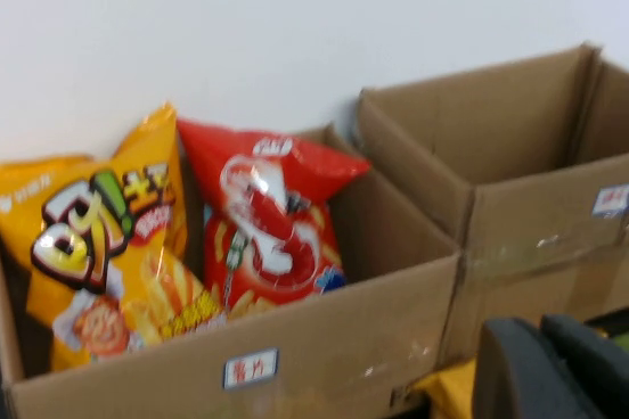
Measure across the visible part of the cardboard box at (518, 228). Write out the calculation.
Physical size: about 24.6 cm
Edges: (485, 68), (536, 316)
Size in the image = sqrt((536 - 485)^2 + (316 - 68)^2) = 253 px
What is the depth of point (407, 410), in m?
0.572
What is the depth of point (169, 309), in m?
0.488
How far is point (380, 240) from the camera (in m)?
0.604
